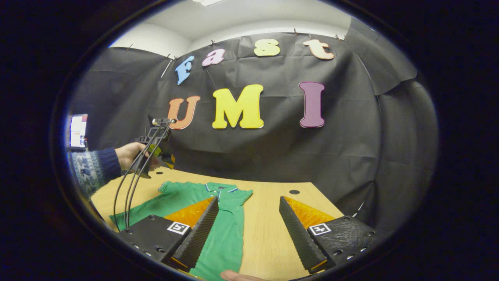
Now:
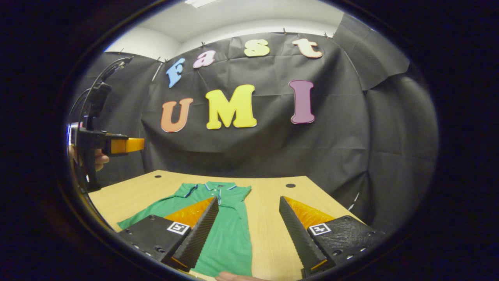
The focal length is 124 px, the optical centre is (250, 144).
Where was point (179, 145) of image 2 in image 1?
[183, 143]
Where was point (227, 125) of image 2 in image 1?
[233, 125]
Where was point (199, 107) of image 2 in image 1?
[205, 105]
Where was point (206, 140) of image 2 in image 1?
[211, 140]
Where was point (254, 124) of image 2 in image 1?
[261, 125]
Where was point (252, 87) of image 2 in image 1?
[260, 87]
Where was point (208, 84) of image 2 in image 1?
[216, 82]
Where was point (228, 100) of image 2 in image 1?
[236, 99]
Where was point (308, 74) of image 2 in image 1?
[319, 76]
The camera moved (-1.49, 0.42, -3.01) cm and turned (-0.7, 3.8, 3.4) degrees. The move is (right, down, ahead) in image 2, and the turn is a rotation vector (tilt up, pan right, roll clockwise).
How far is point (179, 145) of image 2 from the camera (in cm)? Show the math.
Match in image 1: (183, 143)
Lens distortion: too large to triangulate
Depth ≈ 83.2 cm
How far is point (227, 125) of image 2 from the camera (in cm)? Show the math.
Match in image 1: (233, 125)
Lens distortion: small
Corrected for the turn = (233, 125) rotated by (0.7, -3.8, -3.4) degrees = (223, 125)
Shift in x = 223 − 227 = -4 px, too small to triangulate
Depth ≈ 78.6 cm
